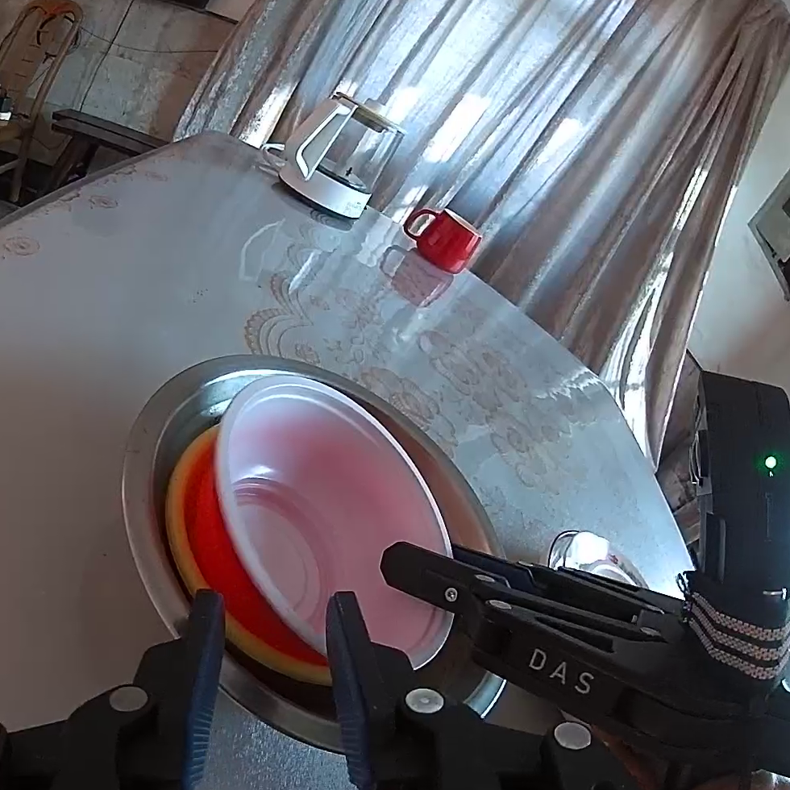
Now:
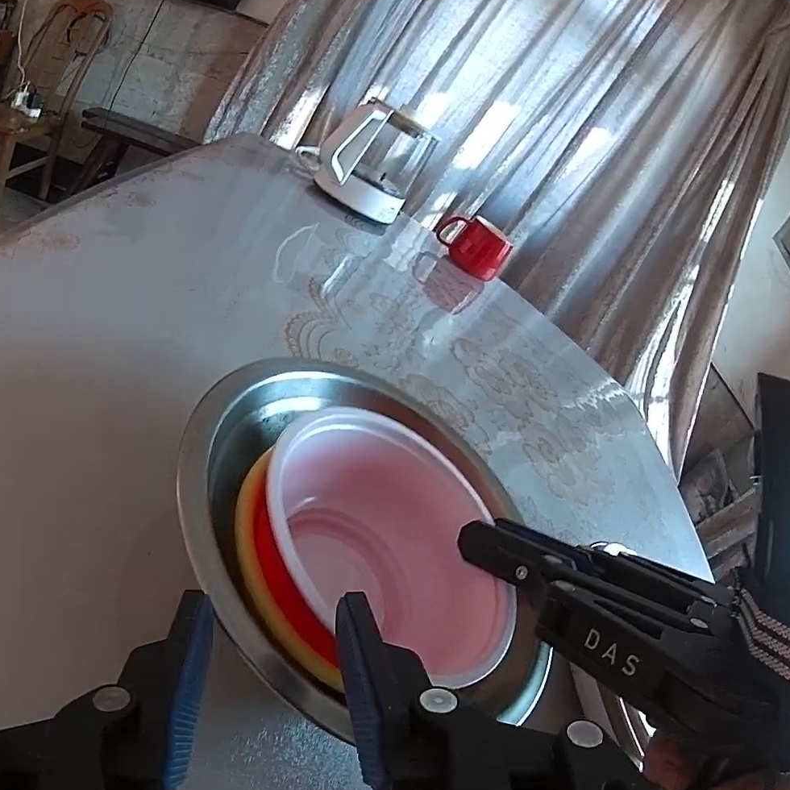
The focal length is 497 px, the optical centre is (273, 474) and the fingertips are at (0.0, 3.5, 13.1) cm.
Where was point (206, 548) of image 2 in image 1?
[149, 549]
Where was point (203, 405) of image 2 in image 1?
[152, 404]
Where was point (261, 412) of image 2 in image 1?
[210, 411]
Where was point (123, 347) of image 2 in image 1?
[82, 351]
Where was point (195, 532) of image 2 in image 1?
[140, 533]
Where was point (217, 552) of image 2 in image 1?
[160, 553]
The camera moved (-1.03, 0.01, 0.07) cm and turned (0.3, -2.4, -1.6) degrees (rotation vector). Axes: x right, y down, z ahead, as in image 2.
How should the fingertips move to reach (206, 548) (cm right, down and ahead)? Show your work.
Match in image 1: (149, 549)
Lens distortion: small
With the camera's turn undone = (149, 549) rotated by (-0.3, 2.4, 1.6) degrees = (169, 548)
Disparity in x = 169 - 206 = -37 px
Pixels from centre = 169 - 273 = -104 px
Depth = (focal length × move right - pixels from centre × move ahead) / disparity = (497 × (-1.03) - (-104) × 0.07) / (-37) = (-511.91 - (-7.28)) / (-37) = -504.63 / (-37) = 13.6 cm
Right of the camera = (x - centre x) × depth / focal length = (206 - 273) × 13.6 / 497 = -1.8 cm
Down from the camera = (y - centre y) × depth / focal length = (548 - 474) × 13.6 / 497 = 2.0 cm
From the fingertips = (right, down, depth) - fingertips = (-1.8, 2.0, 13.6) - (0.0, 3.5, 13.1) = (-1.8, -1.5, 0.5) cm
Between the fingers? maybe
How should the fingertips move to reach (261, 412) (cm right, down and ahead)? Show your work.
Match in image 1: (210, 411)
Lens distortion: small
With the camera's turn undone = (210, 411) rotated by (-0.3, 2.4, 1.6) degrees = (233, 412)
Disparity in x = 233 - 261 = -28 px
Pixels from centre = 233 - 273 = -40 px
Depth = (focal length × move right - pixels from centre × move ahead) / disparity = (497 × (-1.03) - (-40) × 0.07) / (-28) = (-511.91 - (-2.8)) / (-28) = -509.11 / (-28) = 18.2 cm
Right of the camera = (x - centre x) × depth / focal length = (261 - 273) × 18.2 / 497 = -0.4 cm
Down from the camera = (y - centre y) × depth / focal length = (412 - 474) × 18.2 / 497 = -2.3 cm
From the fingertips = (right, down, depth) - fingertips = (-0.4, -2.3, 18.2) - (0.0, 3.5, 13.1) = (-0.4, -5.8, 5.1) cm
Between the fingers? no
